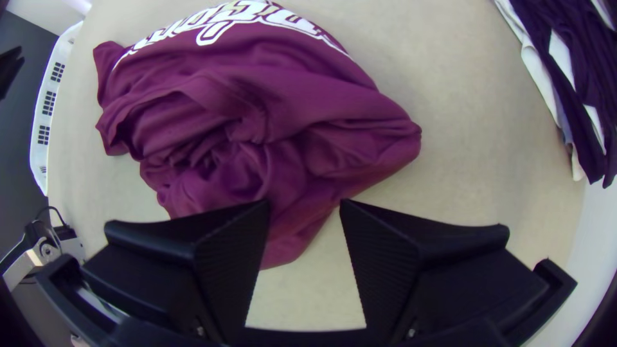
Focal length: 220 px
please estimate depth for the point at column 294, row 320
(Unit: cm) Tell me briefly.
Along the camera's viewing axis, the point at column 294, row 320 is 17.7 centimetres out.

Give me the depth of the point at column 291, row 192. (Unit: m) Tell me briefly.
The point at column 291, row 192 sits 0.122 metres from the camera.

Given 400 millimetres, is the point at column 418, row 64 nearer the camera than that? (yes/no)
yes

